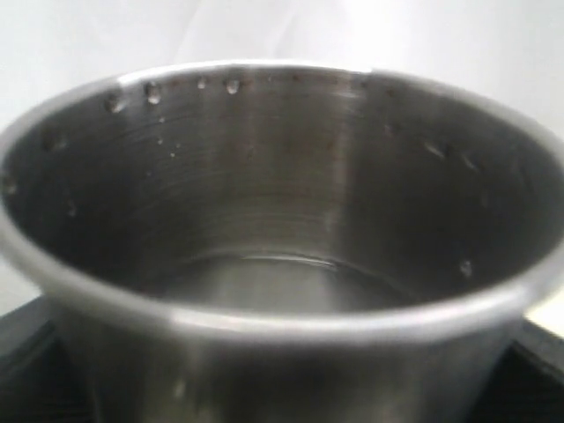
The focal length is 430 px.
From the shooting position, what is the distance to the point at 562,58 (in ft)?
0.865
